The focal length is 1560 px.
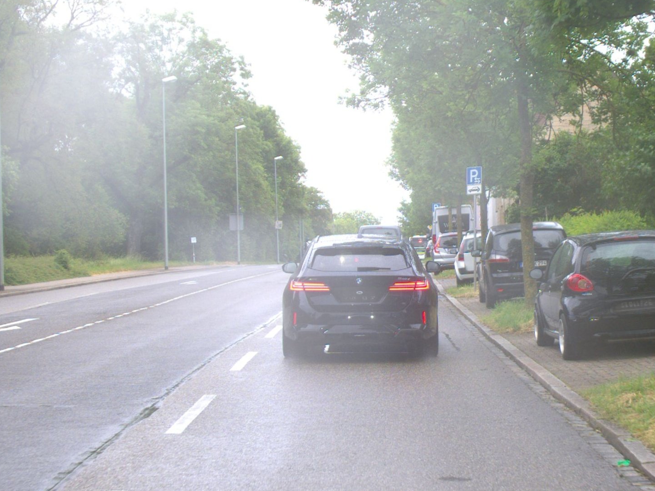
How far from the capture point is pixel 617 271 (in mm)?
17586

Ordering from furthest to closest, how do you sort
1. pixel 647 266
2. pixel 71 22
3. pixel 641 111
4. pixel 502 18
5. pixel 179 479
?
pixel 71 22
pixel 641 111
pixel 502 18
pixel 647 266
pixel 179 479

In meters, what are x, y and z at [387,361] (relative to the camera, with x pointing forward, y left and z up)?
(17.81, -0.69, -1.33)

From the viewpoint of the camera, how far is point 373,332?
17733mm

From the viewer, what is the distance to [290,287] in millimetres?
17735

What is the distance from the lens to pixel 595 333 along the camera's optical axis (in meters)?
17.6

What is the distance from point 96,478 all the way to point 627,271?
30.3 feet

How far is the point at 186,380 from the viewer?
1640cm

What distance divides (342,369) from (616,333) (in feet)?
10.3

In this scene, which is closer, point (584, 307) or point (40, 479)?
point (40, 479)

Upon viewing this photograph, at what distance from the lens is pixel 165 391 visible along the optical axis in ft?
50.6

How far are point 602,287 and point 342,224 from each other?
3047 millimetres

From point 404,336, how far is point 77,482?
27.9 ft

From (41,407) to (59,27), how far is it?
67.2 meters

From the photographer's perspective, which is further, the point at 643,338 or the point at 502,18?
the point at 502,18

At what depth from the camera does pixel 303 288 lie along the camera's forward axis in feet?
58.5

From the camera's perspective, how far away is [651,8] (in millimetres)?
11719

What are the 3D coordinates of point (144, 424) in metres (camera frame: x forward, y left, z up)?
(12.64, 1.48, -1.44)

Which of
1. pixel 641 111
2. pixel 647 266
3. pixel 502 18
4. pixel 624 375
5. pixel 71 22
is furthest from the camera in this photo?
pixel 71 22

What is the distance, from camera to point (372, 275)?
58.2ft

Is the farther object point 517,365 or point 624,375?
point 517,365

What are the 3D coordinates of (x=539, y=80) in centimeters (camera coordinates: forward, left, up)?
(2488, -340, 263)

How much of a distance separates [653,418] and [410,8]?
13.3m
